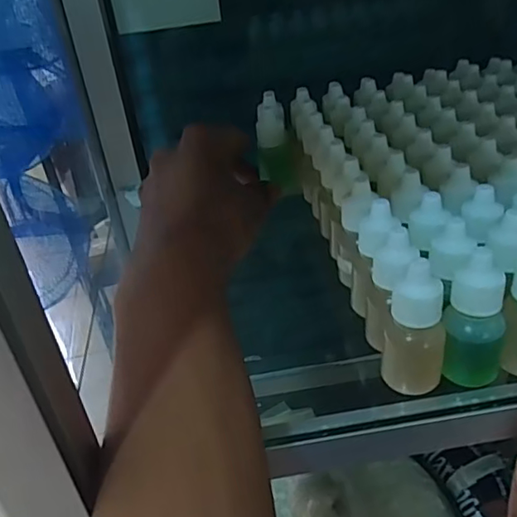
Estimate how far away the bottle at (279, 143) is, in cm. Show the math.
Edges: (273, 92), (281, 191)
Actual span ~ 6.5 cm
Apparent span = sqrt((281 - 273)**2 + (191 - 92)**2) = 99 px
Focal length ~ 550 px
Depth = focal length * actual span / apparent span = 550 * 6.5 / 99 = 36.1 cm
